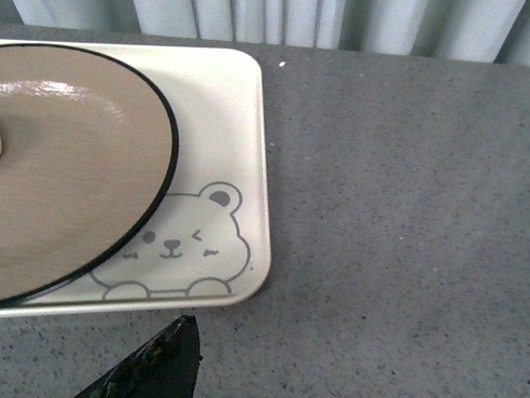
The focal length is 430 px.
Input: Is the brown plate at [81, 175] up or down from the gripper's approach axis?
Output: Down.
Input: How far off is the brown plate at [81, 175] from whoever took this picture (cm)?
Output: 31.3 centimetres.
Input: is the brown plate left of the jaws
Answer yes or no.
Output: Yes.
